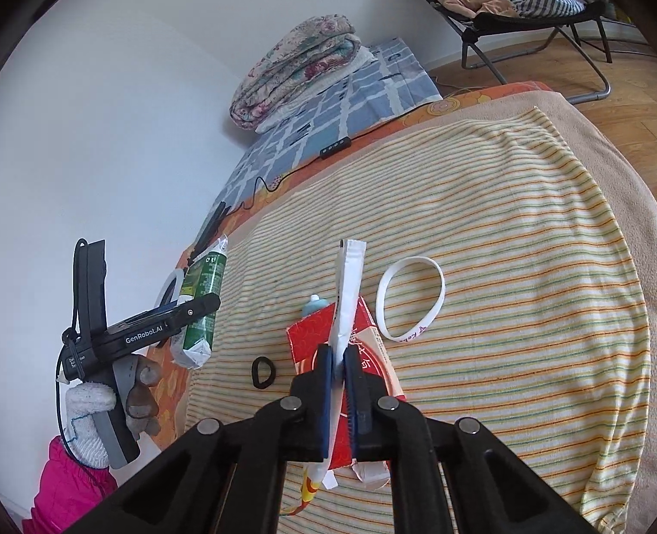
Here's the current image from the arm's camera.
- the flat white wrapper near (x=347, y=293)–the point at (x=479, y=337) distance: 11.6 centimeters.
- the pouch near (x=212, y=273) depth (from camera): 26.1 centimeters.
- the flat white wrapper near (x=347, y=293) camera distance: 11.8 centimeters.
